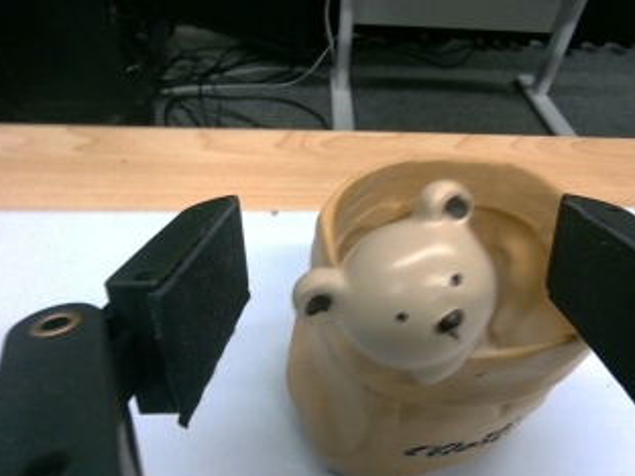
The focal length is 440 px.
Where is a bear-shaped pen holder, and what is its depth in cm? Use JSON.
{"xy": [436, 342], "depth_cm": 6.7}
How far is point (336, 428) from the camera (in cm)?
11.9
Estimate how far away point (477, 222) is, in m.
0.143
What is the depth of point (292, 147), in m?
0.286
